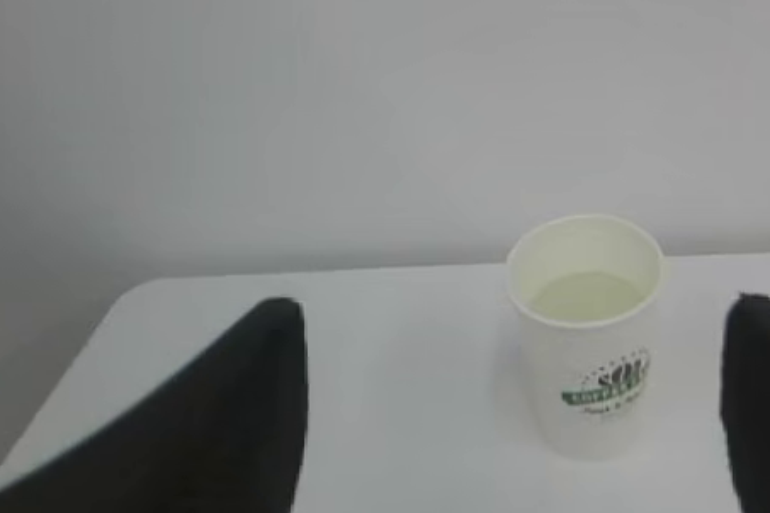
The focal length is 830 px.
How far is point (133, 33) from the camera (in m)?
0.54
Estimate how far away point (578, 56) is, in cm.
53.0
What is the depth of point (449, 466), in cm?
45.9
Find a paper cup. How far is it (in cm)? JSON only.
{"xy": [587, 326], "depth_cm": 37.4}
